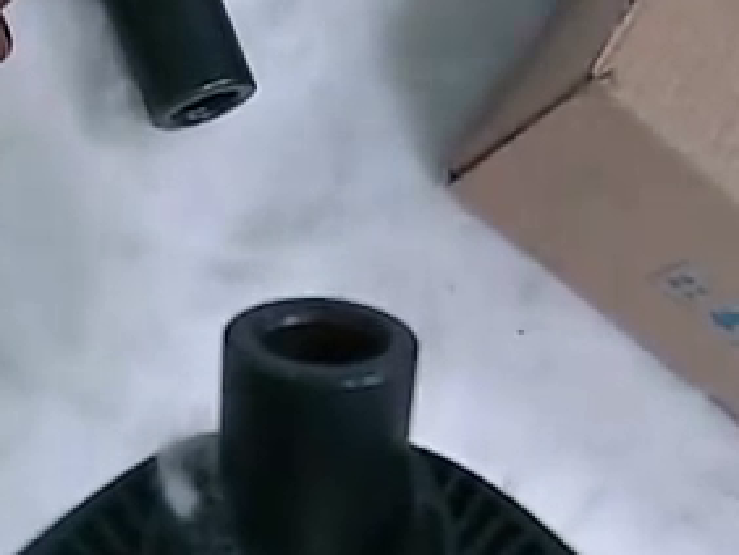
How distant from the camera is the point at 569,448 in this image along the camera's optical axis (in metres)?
0.199

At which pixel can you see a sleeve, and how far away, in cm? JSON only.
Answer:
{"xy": [313, 464], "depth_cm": 11.2}

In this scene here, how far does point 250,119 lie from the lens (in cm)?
19.7

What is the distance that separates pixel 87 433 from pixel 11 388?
0.042ft

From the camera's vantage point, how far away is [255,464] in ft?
0.373

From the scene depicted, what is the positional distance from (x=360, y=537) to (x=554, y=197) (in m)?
0.084

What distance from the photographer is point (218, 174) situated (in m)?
0.193

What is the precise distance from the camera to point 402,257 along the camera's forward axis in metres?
0.198

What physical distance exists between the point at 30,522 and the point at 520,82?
10.5cm

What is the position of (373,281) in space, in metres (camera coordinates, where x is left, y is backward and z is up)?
(-0.001, -0.196, -0.001)

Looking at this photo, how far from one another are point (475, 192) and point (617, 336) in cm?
3.6

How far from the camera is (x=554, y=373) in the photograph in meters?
0.201

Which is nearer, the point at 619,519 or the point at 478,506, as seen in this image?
the point at 478,506

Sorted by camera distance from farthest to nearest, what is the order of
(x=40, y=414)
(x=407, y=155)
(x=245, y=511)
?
(x=407, y=155) → (x=40, y=414) → (x=245, y=511)

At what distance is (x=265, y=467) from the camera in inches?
4.45

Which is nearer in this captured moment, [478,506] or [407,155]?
[478,506]

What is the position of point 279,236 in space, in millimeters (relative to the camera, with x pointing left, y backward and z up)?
(15, -193, 7)

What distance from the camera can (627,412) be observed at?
0.203m
